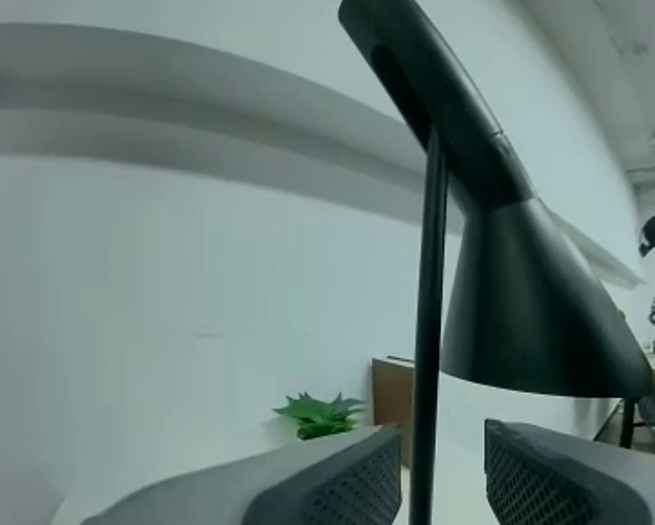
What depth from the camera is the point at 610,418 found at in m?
1.29

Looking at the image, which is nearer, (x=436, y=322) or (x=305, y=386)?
(x=436, y=322)

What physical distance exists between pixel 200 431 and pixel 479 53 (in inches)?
51.43

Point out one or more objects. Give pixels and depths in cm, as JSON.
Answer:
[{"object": "stem", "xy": [430, 333], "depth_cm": 11.1}]

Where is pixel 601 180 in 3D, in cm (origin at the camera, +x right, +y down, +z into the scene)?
(194.8, -69.8, 132.9)

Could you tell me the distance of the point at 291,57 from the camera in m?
0.46

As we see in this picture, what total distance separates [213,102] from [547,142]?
4.028 ft

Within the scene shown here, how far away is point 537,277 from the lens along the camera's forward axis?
9.6 centimetres

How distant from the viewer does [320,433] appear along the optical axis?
1.549ft

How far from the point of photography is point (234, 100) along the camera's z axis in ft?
1.80

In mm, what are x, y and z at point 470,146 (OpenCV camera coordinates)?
(66, -59, 117)

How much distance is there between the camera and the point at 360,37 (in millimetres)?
134

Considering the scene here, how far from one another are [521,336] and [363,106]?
0.55m

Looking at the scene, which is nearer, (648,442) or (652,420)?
(652,420)

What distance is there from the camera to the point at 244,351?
522mm

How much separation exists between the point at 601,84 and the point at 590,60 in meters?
0.34

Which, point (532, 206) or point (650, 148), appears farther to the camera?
point (650, 148)

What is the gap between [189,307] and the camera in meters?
0.50
